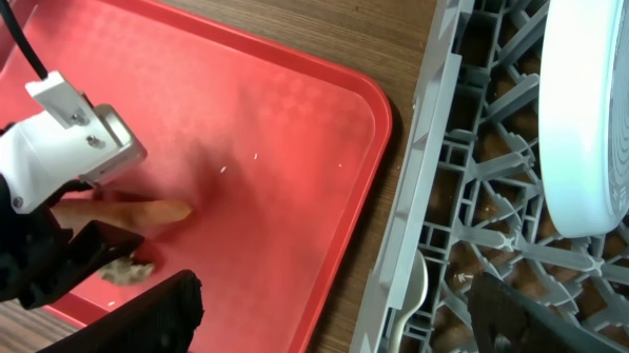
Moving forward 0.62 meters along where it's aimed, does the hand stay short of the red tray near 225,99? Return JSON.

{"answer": false}

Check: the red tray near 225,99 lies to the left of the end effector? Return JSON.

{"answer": true}

